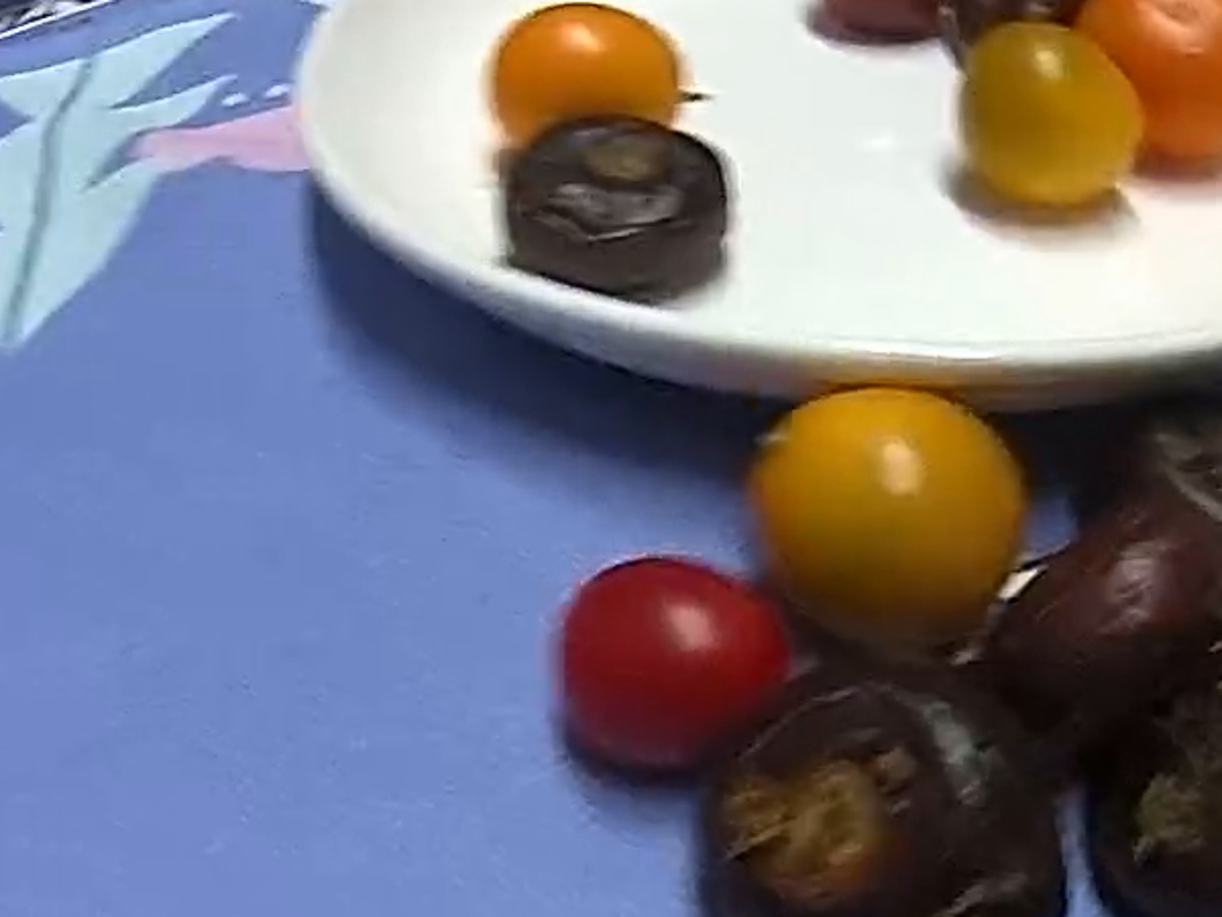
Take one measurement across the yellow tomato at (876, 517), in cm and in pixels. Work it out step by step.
Actual size ≈ 3.6 cm
Opposite edges: (754, 517), (1023, 517)
Size in the image = 1023 - 754 = 269 px
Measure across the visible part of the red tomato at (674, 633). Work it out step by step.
Actual size ≈ 2.7 cm
Opposite edges: (674, 559), (674, 771)
Size in the image = 771 - 559 = 212 px
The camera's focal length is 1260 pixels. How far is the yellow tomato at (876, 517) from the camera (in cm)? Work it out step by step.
Depth = focal length * actual size / size in the image = 1260 * 3.6 / 269 = 16.9 cm
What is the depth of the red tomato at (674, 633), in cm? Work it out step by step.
Depth = focal length * actual size / size in the image = 1260 * 2.7 / 212 = 16.0 cm
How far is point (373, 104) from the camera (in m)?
0.240
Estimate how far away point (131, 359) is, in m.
0.237
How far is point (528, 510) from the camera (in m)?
0.202
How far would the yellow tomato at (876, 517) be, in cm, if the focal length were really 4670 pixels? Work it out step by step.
Depth = focal length * actual size / size in the image = 4670 * 3.6 / 269 = 62.5 cm
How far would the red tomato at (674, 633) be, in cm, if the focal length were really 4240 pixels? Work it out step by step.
Depth = focal length * actual size / size in the image = 4240 * 2.7 / 212 = 54.0 cm
